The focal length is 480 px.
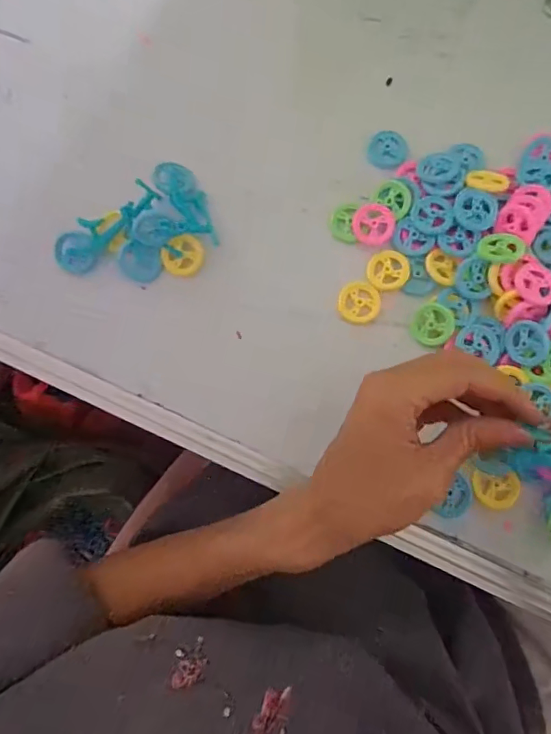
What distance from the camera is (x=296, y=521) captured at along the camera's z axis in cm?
25.7

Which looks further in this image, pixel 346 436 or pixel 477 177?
pixel 477 177

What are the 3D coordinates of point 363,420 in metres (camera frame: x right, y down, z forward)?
(0.047, 0.026, 0.249)

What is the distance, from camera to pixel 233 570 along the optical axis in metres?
0.263

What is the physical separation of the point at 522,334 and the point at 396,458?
140mm

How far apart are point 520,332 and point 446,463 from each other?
127mm

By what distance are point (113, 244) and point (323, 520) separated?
23.9cm

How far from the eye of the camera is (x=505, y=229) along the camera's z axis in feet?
1.027

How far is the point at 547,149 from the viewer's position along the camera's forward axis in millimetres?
323

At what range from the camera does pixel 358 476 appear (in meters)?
0.246

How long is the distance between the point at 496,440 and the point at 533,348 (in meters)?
0.104

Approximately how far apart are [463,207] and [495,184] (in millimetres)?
32

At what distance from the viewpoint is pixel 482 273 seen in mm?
312

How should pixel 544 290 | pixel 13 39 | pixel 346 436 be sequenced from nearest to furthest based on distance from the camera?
pixel 346 436 → pixel 544 290 → pixel 13 39

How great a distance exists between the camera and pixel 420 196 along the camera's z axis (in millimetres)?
327

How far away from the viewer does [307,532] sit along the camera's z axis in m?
0.253

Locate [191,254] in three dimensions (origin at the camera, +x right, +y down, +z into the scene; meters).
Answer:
(-0.058, -0.083, 0.347)

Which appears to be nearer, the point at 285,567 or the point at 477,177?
the point at 285,567

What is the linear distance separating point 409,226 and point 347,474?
0.183 m

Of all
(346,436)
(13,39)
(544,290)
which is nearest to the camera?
(346,436)

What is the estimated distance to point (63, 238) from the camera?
353 millimetres

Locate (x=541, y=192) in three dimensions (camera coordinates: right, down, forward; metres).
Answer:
(0.184, -0.121, 0.307)

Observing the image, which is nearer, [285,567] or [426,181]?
[285,567]
